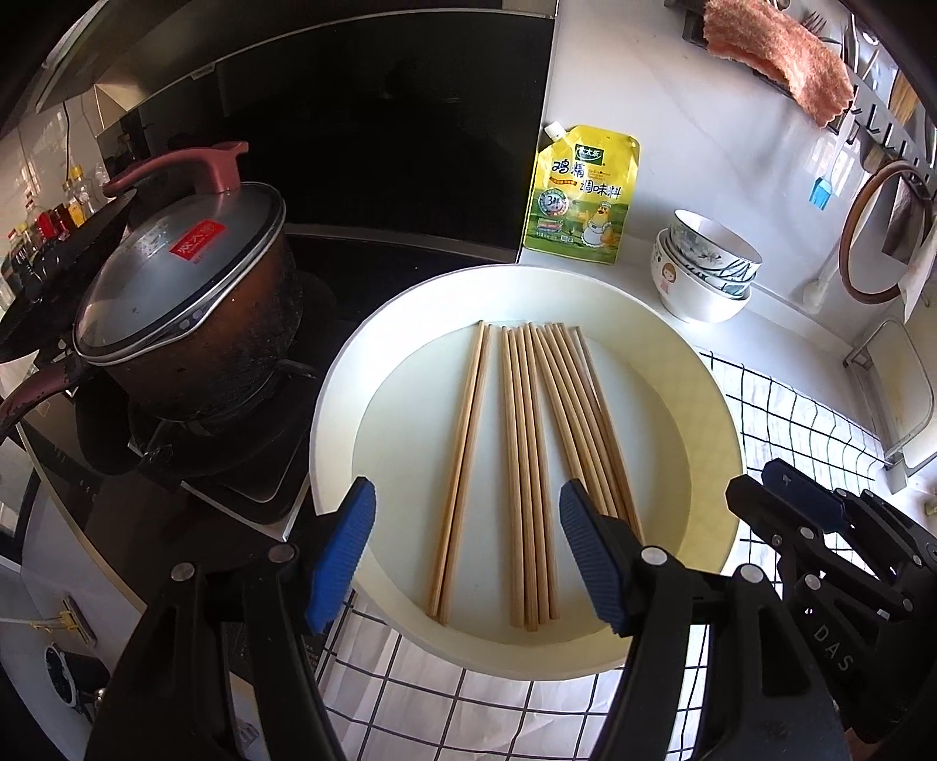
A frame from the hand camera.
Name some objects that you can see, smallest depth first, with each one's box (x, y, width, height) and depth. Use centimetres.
wooden chopstick: [426, 321, 60, 298], 18.7 cm
wooden chopstick: [509, 330, 30, 301], 18.7 cm
wooden chopstick: [437, 325, 56, 300], 18.8 cm
wooden chopstick: [500, 327, 25, 301], 20.5 cm
wooden chopstick: [539, 327, 76, 190], 23.4 cm
black gas stove: [75, 227, 438, 313], 24.5 cm
wooden chopstick: [514, 327, 36, 297], 24.6 cm
wooden chopstick: [573, 327, 72, 217], 25.0 cm
wooden chopstick: [531, 328, 55, 156], 25.9 cm
white ceramic bowl: [310, 265, 433, 415], 26.1 cm
white ceramic bowl: [669, 210, 93, 72], 27.5 cm
wooden chopstick: [552, 324, 74, 195], 28.7 cm
white ceramic bowl: [656, 229, 98, 70], 29.7 cm
white ceramic bowl: [651, 231, 100, 92], 33.0 cm
yellow seasoning pouch: [523, 124, 117, 140], 36.3 cm

